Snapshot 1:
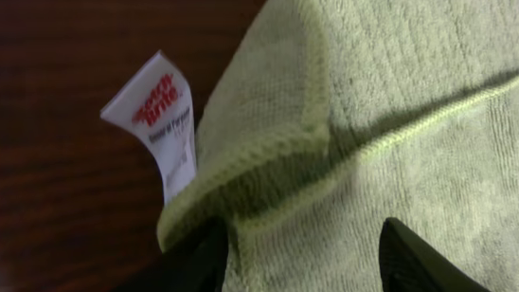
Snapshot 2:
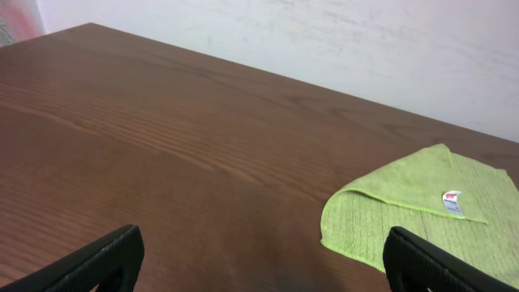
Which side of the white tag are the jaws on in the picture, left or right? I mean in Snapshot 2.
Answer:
left
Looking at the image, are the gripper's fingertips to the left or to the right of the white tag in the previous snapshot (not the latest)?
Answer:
right
